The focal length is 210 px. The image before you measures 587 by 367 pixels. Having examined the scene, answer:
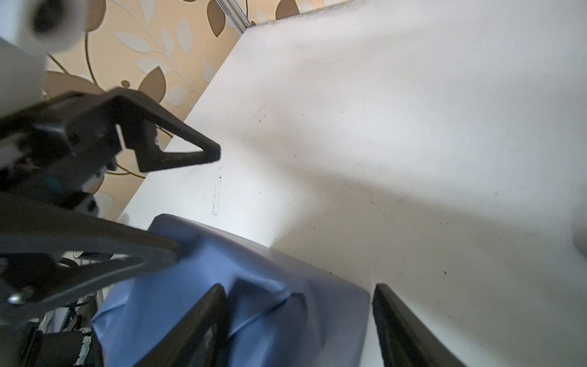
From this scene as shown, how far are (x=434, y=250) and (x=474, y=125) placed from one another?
0.12 meters

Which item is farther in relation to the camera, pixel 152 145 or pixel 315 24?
pixel 315 24

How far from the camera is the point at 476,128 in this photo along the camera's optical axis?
0.19m

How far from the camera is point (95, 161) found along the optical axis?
14.9 cm

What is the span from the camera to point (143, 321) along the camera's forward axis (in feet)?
0.36

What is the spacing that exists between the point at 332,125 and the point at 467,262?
20.1 centimetres

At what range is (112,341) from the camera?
113 millimetres

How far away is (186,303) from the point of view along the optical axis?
0.341 ft

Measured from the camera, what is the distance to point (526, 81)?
0.619ft

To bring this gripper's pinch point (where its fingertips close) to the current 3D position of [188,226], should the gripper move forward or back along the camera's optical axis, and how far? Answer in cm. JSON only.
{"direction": "forward", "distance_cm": 3.7}

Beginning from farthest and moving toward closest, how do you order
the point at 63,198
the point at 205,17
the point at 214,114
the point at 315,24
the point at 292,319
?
1. the point at 205,17
2. the point at 214,114
3. the point at 315,24
4. the point at 63,198
5. the point at 292,319

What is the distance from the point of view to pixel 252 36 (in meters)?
0.58

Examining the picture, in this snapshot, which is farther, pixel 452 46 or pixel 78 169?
pixel 452 46

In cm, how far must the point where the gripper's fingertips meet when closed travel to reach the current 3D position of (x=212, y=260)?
4.9

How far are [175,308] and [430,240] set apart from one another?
0.19 m

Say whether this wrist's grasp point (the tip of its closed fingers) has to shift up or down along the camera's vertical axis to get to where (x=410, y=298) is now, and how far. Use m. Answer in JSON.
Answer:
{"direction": "down", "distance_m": 0.041}

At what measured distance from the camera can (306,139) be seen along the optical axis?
0.30m

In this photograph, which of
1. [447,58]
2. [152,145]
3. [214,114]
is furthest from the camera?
[214,114]

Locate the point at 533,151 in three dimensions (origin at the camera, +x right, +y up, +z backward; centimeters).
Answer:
(18.8, 2.1, -16.6)

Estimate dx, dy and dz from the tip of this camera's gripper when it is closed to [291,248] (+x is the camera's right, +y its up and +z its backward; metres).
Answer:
(-0.010, -0.027, -0.146)

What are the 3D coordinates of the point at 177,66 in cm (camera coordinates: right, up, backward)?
(-35.7, 30.3, -59.0)

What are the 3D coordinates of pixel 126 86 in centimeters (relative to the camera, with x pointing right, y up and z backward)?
(-45.0, 22.1, -52.6)

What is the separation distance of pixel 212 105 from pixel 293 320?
538mm

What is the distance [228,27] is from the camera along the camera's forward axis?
0.66 meters

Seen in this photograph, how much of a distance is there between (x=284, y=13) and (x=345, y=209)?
562 mm

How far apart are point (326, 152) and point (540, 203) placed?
0.20m
